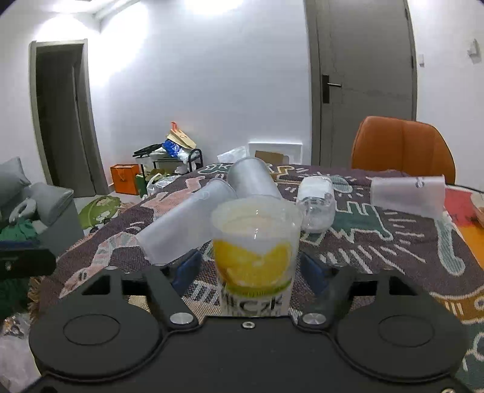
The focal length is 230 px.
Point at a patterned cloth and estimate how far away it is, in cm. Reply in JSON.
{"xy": [368, 238], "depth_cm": 30.9}
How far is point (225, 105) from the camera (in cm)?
179.8
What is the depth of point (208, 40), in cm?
156.4
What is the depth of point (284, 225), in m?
0.138
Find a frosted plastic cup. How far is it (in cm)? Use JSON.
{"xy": [182, 229], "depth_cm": 29.0}
